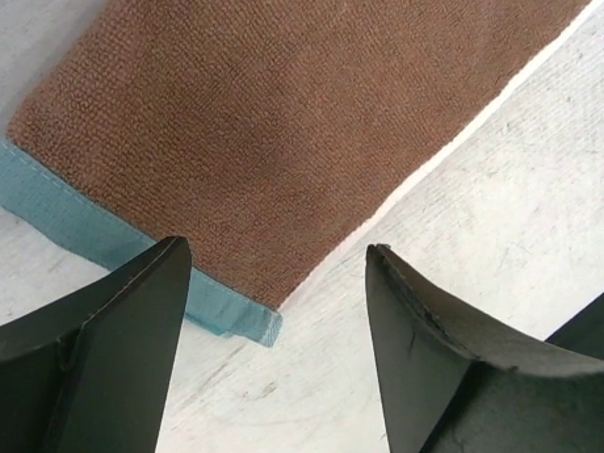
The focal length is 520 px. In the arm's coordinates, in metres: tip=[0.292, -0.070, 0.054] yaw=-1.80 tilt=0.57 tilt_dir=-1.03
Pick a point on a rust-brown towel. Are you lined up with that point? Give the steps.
Rust-brown towel: pixel (297, 50)
Spot straight below the gripper: (230, 190)
Offset right in the picture ≈ 0.025 m
Offset up in the picture ≈ 0.047 m
Picture right, in the arm's axes = (cos(yaw), sin(yaw)) = (cos(-1.80), sin(-1.80)) = (-0.227, -0.974)
Picture up, in the arm's axes = (-sin(yaw), cos(yaw)) = (0.974, -0.227)
Move = offset right × picture right + offset up × picture up = 0.025 × (-0.227, -0.974) + 0.047 × (0.974, -0.227) = (0.040, -0.035) m
Goal = tip + move = (0.292, -0.070) + (0.040, -0.035) = (0.332, -0.105) m
Distance to move = √(0.040² + (-0.035)²) = 0.053 m
Lined up (within 0.02 m)? 0.053 ≥ 0.02, so no
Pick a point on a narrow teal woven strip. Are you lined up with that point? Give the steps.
Narrow teal woven strip: pixel (25, 187)
Spot straight below the gripper: (230, 190)
Offset right in the picture ≈ -0.063 m
Offset up in the picture ≈ 0.015 m
Picture right, in the arm's axes = (cos(yaw), sin(yaw)) = (cos(-1.80), sin(-1.80)) = (-0.227, -0.974)
Picture up, in the arm's axes = (-sin(yaw), cos(yaw)) = (0.974, -0.227)
Move = offset right × picture right + offset up × picture up = -0.063 × (-0.227, -0.974) + 0.015 × (0.974, -0.227) = (0.029, 0.058) m
Goal = tip + move = (0.292, -0.070) + (0.029, 0.058) = (0.321, -0.012) m
Distance to move = √(0.029² + 0.058²) = 0.065 m
Lined up (within 0.02 m)? 0.065 ≥ 0.02, so no
